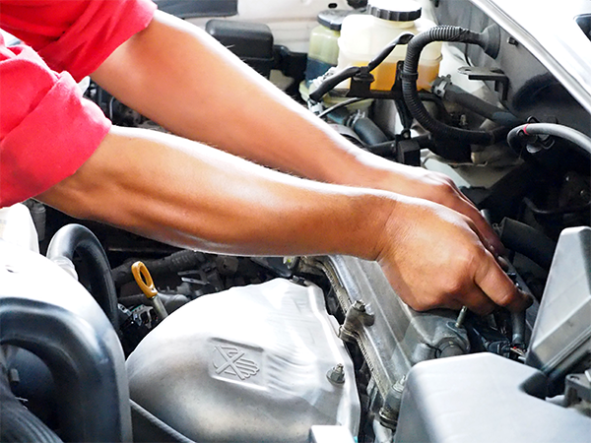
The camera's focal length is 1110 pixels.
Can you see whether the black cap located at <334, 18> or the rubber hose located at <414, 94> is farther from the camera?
the black cap
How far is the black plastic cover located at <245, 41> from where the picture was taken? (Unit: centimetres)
I'd estimate 168.7 cm.
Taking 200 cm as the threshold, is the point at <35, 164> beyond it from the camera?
No.
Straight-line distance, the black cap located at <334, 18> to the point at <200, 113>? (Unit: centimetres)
Somewhere around 43.9 cm.
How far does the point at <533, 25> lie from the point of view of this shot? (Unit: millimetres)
Approximately 1148 mm.
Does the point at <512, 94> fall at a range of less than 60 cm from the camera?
No.
